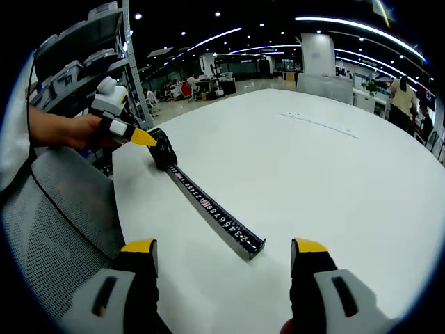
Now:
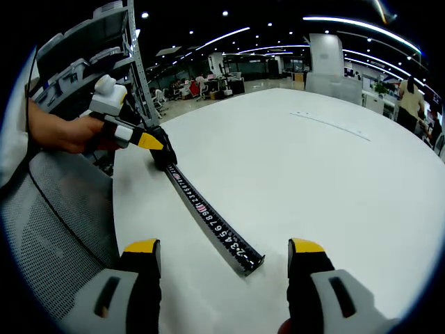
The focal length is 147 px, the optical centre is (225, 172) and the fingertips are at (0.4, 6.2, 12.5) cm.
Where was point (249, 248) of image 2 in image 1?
[251, 235]
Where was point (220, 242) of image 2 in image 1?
[224, 231]
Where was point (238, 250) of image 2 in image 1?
[242, 237]
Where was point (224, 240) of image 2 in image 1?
[229, 229]
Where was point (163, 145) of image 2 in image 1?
[164, 146]
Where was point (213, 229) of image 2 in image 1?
[217, 221]
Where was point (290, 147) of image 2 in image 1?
[283, 146]
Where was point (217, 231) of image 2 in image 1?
[221, 222]
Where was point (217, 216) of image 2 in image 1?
[221, 209]
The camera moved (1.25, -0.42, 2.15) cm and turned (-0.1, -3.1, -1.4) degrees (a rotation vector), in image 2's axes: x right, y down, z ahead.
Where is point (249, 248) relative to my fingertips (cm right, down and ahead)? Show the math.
Match in image 1: (251, 235)
Lens distortion: too large to triangulate
Depth by eye ≈ 13.2 cm
Right of the camera ≈ 2.4 cm
Down from the camera ≈ 7.7 cm
Offset = (right, down, depth) − fingertips = (2.4, 7.7, 13.2) − (0.4, 6.2, 12.5) = (2.0, 1.5, 0.7) cm
Between the fingers? maybe
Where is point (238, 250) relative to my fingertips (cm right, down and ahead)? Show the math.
Match in image 1: (242, 237)
Lens distortion: too large to triangulate
Depth by eye ≈ 13.2 cm
Right of the camera ≈ 1.4 cm
Down from the camera ≈ 7.9 cm
Offset = (right, down, depth) − fingertips = (1.4, 7.9, 13.2) − (0.4, 6.2, 12.5) = (1.0, 1.7, 0.7) cm
Between the fingers? maybe
